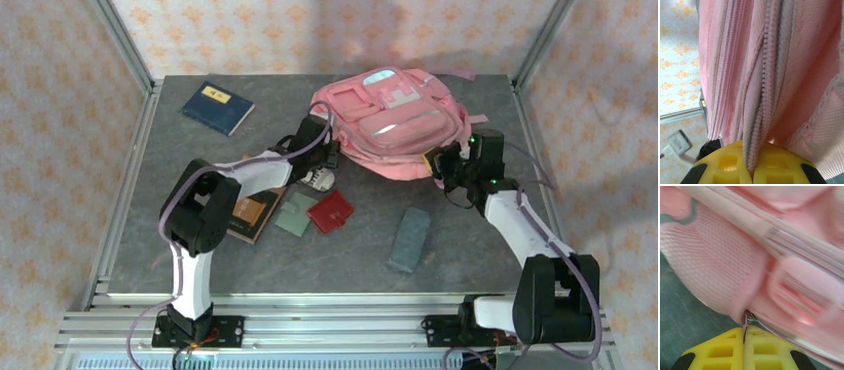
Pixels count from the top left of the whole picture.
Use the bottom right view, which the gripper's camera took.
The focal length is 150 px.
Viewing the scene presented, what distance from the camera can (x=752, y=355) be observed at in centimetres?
6.0

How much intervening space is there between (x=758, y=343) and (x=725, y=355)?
1.7 centimetres

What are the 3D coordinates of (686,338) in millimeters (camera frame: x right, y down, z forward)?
(-63, 57, 139)

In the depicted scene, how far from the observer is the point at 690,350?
64 mm

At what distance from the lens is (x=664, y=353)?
131 millimetres

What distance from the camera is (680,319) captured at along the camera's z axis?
0.471 feet

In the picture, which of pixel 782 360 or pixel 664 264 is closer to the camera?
pixel 782 360

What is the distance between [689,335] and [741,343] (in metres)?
0.094

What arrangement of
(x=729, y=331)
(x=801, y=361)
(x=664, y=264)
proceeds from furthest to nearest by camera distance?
(x=664, y=264), (x=729, y=331), (x=801, y=361)

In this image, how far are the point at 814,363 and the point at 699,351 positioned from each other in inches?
5.66

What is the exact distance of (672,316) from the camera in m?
0.143

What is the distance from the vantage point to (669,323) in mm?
140

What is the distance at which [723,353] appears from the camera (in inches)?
2.87

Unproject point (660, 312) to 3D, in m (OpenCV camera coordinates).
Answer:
(-0.088, 0.034, 0.141)

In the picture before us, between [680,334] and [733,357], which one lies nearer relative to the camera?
[733,357]

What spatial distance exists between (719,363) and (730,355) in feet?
0.037

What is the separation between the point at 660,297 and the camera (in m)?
0.146

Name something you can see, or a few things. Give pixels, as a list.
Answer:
- pink mesh pocket (712,274)
